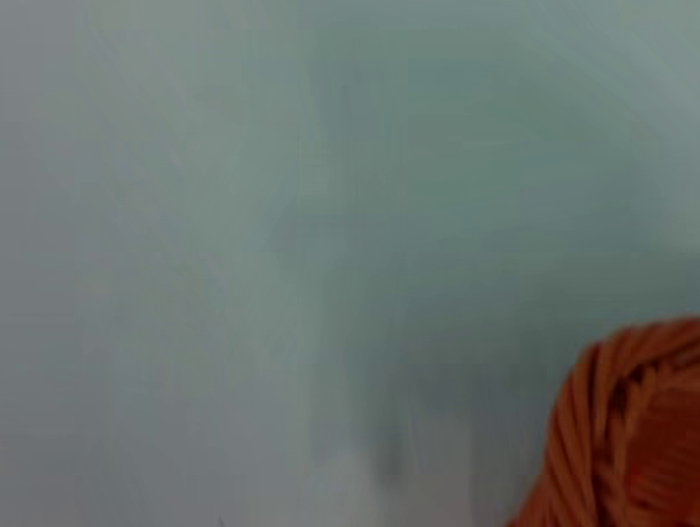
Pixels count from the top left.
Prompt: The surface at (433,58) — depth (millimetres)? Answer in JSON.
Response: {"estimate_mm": 342}

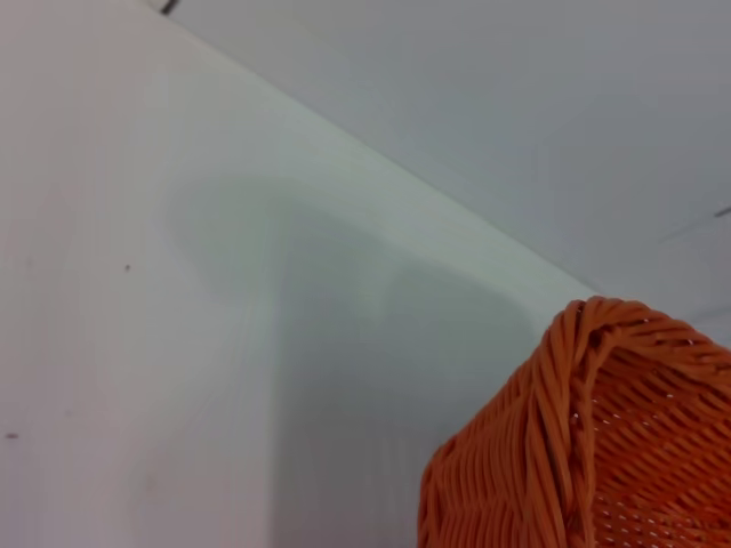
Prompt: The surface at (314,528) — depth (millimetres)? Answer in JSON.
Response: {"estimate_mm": 271}

